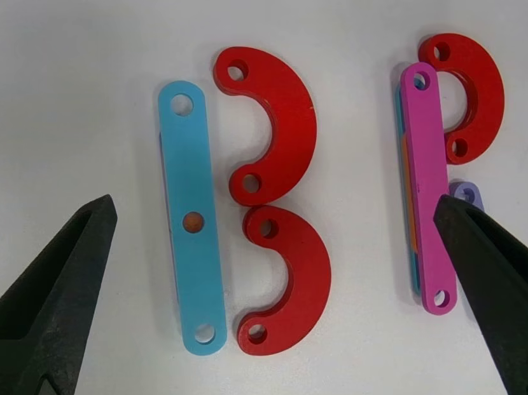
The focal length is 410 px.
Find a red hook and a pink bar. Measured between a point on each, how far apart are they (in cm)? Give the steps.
Red hook: at (268, 83), depth ≈ 18.8 cm
Pink bar: at (421, 99), depth ≈ 20.5 cm
Offset across the image ≈ 7.8 cm
Depth offset = 20.5 - 18.8 = 1.7 cm
Distance = sqrt(offset across the image^2 + depth offset^2) = sqrt(7.8^2 + 1.7^2) = 8.0 cm
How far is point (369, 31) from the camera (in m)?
0.207
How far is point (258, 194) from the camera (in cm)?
19.1
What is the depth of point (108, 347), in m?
0.184
